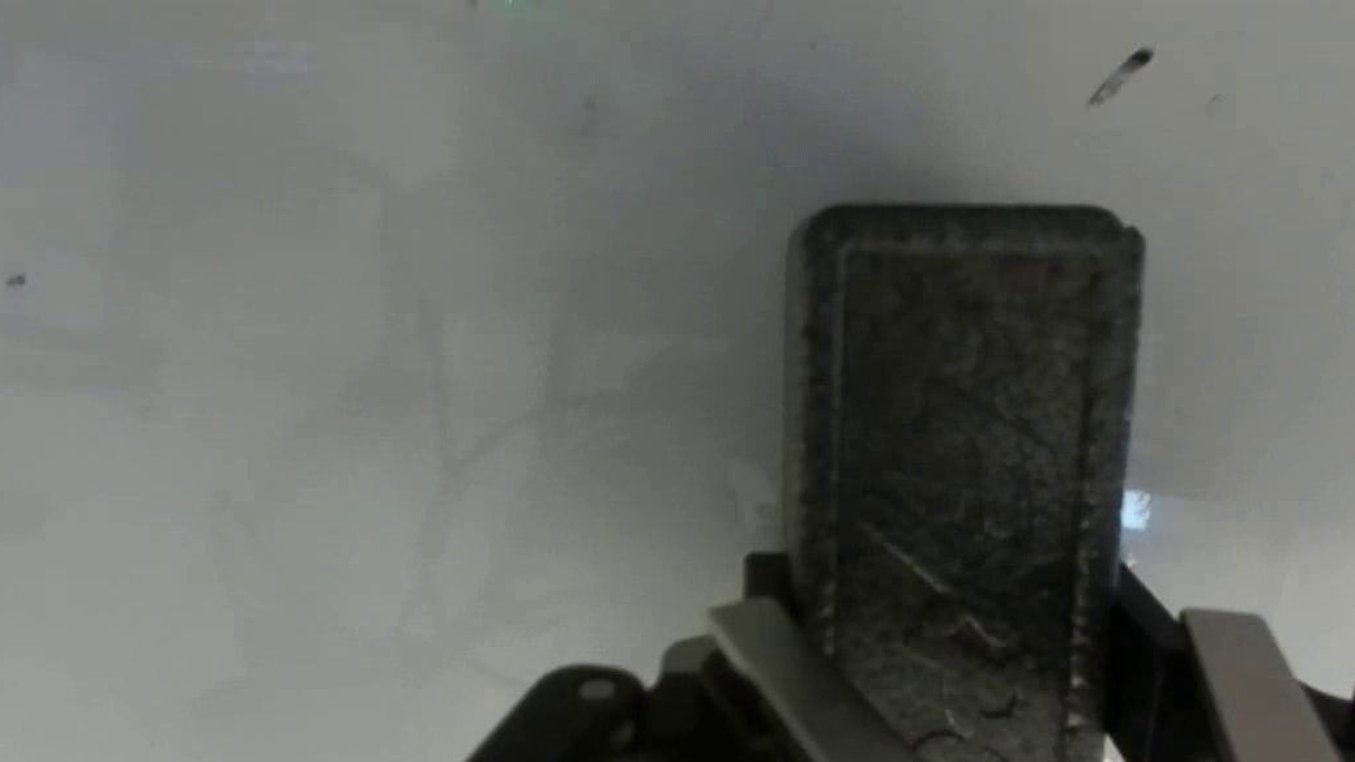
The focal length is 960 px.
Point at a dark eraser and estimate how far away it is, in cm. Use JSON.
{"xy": [979, 392], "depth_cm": 13.7}
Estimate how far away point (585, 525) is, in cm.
19.6
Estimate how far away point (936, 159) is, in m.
0.182
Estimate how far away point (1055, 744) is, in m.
0.147
